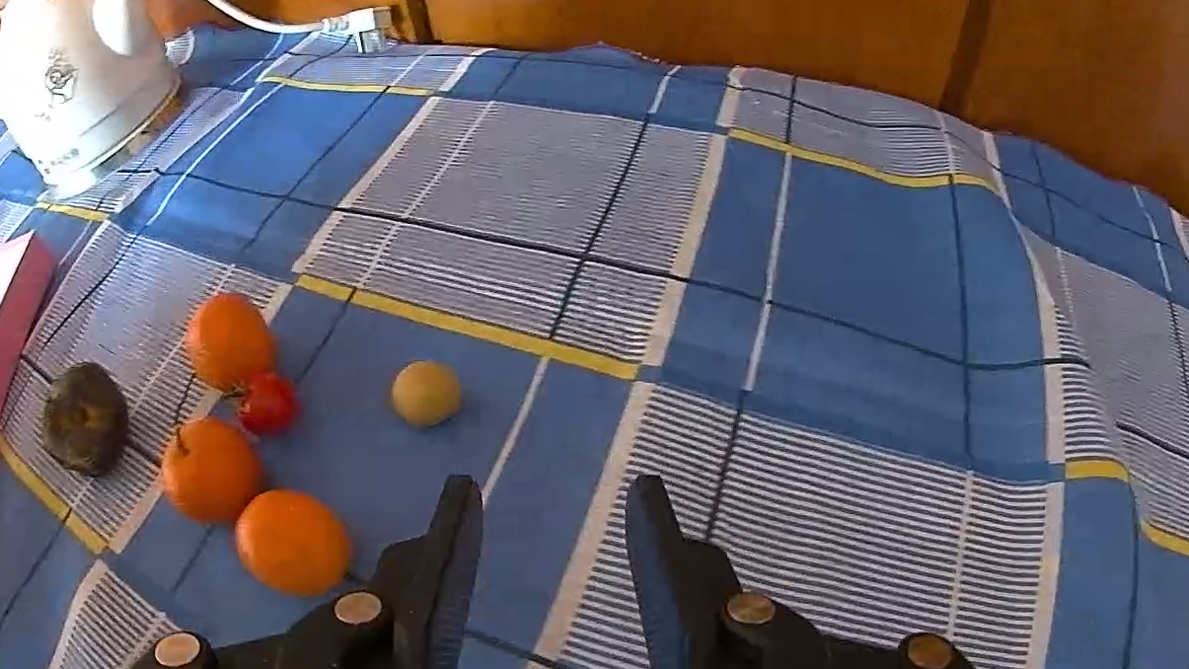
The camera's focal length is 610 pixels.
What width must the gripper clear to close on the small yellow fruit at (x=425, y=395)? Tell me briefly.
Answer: roughly 2.7 centimetres
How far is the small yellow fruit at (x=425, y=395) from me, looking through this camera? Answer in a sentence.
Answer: It's about 21.2 centimetres away.
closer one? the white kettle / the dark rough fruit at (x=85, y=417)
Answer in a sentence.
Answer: The dark rough fruit is nearer.
